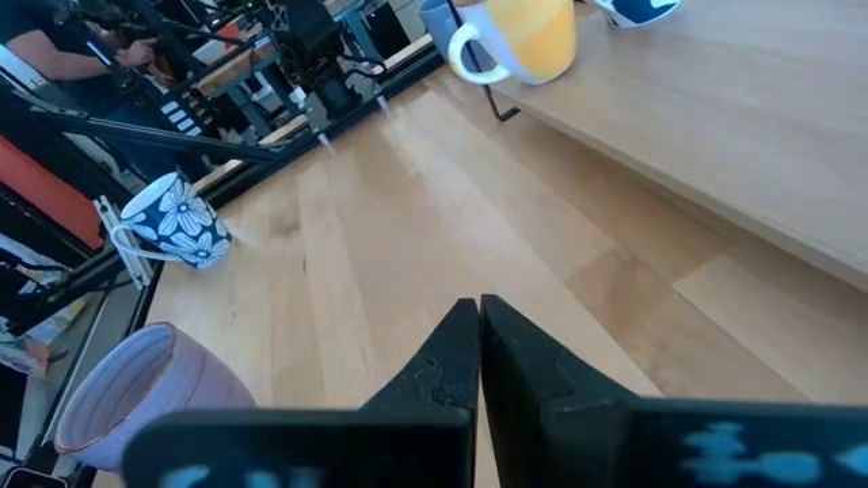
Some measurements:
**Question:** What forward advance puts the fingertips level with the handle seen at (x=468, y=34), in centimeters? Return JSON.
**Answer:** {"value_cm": 32.5}

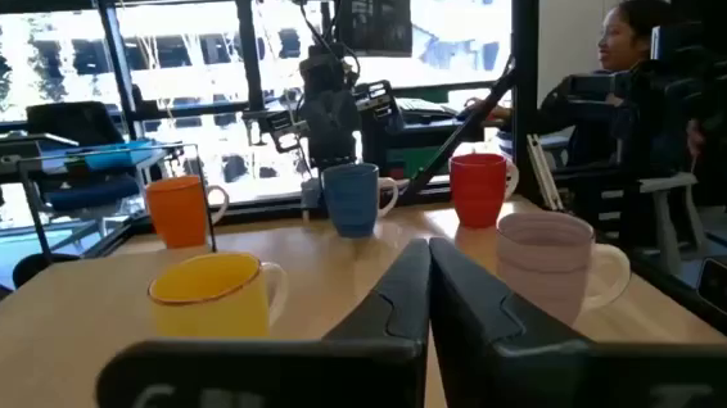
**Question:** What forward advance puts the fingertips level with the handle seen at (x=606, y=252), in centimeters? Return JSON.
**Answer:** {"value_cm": 22.6}

